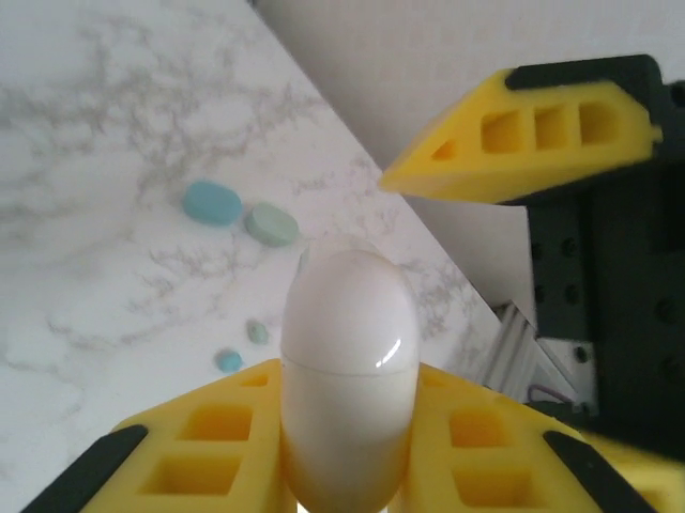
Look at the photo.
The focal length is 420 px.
I need the depth offset of the charging case @ [211, 202] relative to the glossy white egg-shaped capsule @ [348, 353], please. [m] Leave out the unit.
0.377
From the camera, how far is the surface at [210, 399] (m)? Leave out the unit.
0.069
Estimate the distance from the camera to the surface at [519, 164]. [m] Leave out the unit.
0.099
distance camera the surface at [259, 421]
[m] Leave out the unit.
0.062
camera to the surface at [142, 338] longer than camera to the surface at [292, 268]? Reply YES or NO.
NO
What's the z-distance of the surface at [70, 231] from the camera (m)? Leave out the unit.
0.359
